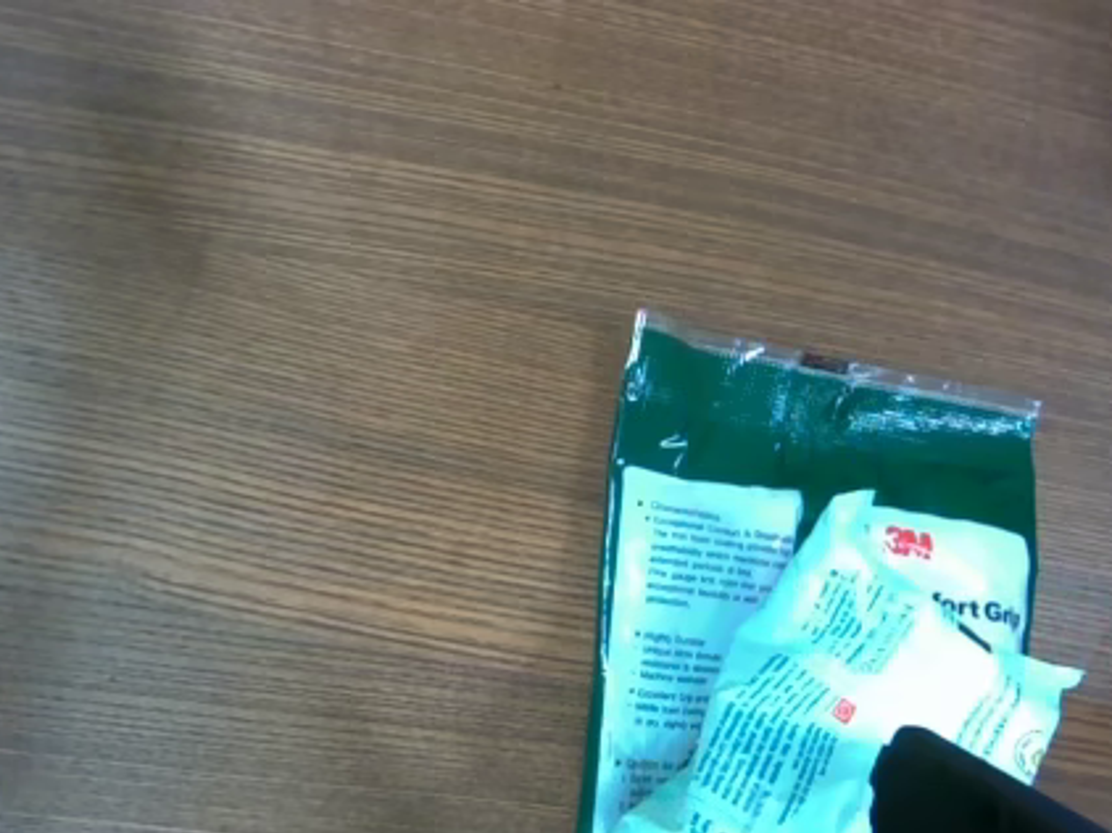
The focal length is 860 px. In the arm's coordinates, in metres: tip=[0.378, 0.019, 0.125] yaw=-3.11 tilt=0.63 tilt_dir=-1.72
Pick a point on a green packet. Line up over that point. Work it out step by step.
Green packet: pixel (765, 430)
Where the gripper would land: (365, 686)
Offset right in the image ≈ 0.114 m
Offset up in the image ≈ 0.073 m
Image right, in the arm's axes = (cos(yaw), sin(yaw)) = (cos(-3.11), sin(-3.11)) = (-1.000, -0.032)
Image up, in the arm's axes = (-sin(yaw), cos(yaw)) = (0.032, -1.000)
Move = offset right × image right + offset up × image up = 0.114 × (-1.000, -0.032) + 0.073 × (0.032, -1.000) = (-0.112, -0.077) m
Target = tip + move = (0.378, 0.019) + (-0.112, -0.077) = (0.266, -0.058) m
Distance to move = √((-0.112)² + (-0.077)²) = 0.136 m
Lined up before moving (within 0.02 m)? 0.136 ≥ 0.02, so no
